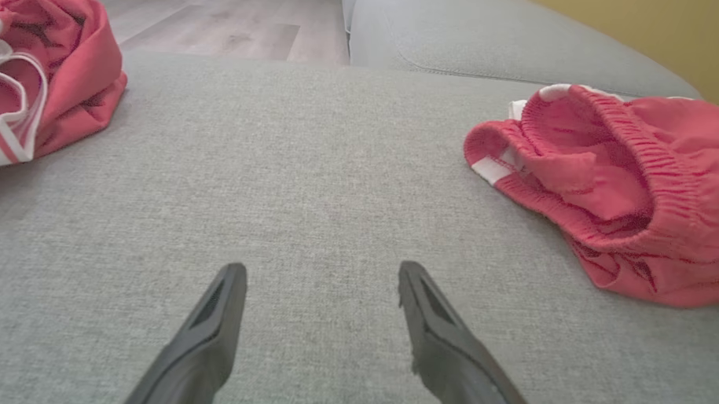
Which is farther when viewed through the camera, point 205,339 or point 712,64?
point 712,64

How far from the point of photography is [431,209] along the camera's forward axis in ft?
0.68

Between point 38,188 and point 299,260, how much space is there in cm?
14.3

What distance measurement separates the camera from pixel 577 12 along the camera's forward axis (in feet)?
3.87

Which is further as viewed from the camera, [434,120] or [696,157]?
[434,120]

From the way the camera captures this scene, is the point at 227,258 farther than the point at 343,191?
No

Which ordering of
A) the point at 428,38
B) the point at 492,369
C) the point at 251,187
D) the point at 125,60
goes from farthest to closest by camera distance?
the point at 428,38 > the point at 125,60 > the point at 251,187 > the point at 492,369

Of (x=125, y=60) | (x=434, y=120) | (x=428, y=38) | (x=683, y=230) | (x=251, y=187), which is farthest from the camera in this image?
(x=428, y=38)

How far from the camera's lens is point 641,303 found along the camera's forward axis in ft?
0.58

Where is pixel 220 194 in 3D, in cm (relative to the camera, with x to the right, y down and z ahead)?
(-7.2, -0.4, 19.5)

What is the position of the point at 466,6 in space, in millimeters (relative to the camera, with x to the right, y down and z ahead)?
(233, -430, 917)

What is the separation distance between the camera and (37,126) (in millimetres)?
191

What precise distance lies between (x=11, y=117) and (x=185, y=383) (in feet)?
0.60

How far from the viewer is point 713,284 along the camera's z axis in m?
0.18

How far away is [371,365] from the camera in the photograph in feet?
0.45

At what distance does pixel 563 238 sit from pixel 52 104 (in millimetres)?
286

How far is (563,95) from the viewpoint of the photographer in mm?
219

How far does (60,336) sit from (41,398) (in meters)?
0.02

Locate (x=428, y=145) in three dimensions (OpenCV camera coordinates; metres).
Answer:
(0.044, -0.036, 0.261)

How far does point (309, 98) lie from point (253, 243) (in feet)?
0.54

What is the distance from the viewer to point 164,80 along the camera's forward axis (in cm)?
31.4

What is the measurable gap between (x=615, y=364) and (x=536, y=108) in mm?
140

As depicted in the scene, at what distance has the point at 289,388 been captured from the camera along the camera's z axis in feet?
0.41
